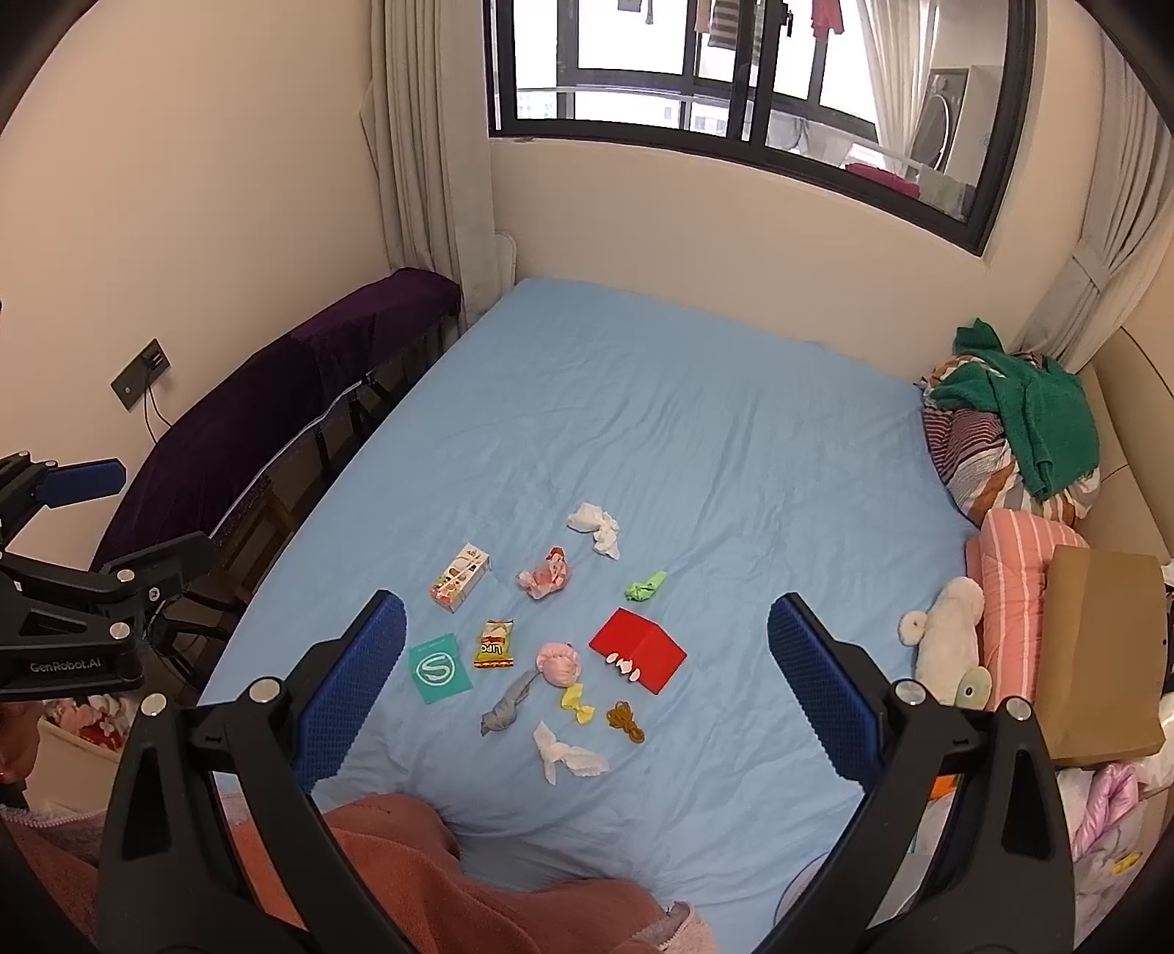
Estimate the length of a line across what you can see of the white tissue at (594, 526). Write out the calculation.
True size ≈ 9.9 cm
Edge pixels: (577, 510), (617, 546)
Size in pixels = √((617 - 577)² + (546 - 510)²) = 54 px
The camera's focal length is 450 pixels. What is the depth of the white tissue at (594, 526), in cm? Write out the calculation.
Distance from the camera = focal length · true size / size in pixels = 450 · 9.9 / 54 = 82.5 cm
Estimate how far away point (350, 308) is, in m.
1.117
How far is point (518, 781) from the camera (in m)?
0.563
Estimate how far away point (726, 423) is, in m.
1.011
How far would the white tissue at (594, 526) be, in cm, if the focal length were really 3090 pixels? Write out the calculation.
Distance from the camera = focal length · true size / size in pixels = 3090 · 9.9 / 54 = 566.5 cm
